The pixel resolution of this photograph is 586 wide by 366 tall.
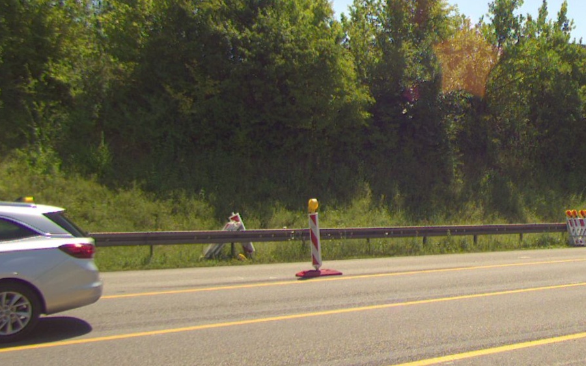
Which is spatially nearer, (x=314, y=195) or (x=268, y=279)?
(x=268, y=279)

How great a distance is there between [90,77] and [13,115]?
2723 millimetres

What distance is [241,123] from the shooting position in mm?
24466

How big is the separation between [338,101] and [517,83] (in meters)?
11.8

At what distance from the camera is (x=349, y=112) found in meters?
24.8

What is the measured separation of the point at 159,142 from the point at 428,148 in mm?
10952

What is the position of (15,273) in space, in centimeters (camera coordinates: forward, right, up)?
(746, -290, -93)

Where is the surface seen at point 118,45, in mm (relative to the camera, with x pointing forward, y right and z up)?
(24089, -5960, 4613)

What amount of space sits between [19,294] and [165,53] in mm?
17717

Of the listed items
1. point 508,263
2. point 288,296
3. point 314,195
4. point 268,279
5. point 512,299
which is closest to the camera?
point 512,299

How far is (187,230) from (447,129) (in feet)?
43.5

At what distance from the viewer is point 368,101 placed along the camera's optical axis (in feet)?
83.2

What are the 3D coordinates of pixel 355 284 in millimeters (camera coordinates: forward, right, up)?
(11462, 1122, -1739)

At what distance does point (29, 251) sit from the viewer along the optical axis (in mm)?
7592

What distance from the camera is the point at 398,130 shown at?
2719 centimetres

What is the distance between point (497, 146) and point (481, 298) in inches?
857

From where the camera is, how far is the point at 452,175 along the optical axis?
26.5 m

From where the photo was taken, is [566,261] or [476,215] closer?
[566,261]

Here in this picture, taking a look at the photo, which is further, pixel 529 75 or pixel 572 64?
pixel 572 64

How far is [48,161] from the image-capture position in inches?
816

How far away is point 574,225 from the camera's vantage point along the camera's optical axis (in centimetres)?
2102

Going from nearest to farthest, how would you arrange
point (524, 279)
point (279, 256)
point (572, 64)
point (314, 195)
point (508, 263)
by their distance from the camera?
1. point (524, 279)
2. point (508, 263)
3. point (279, 256)
4. point (314, 195)
5. point (572, 64)

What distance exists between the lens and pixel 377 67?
2833cm
